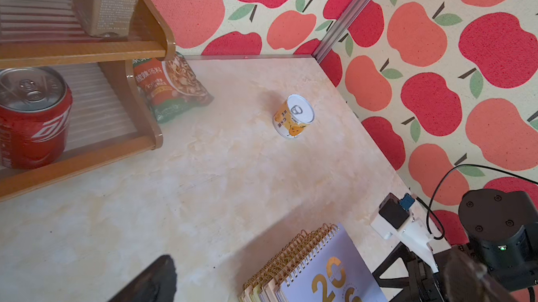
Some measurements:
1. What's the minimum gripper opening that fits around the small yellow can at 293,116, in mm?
about 93mm
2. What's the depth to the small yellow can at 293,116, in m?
about 0.559m
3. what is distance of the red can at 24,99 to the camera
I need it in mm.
about 242mm
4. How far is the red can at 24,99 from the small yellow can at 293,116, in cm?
about 39.2cm
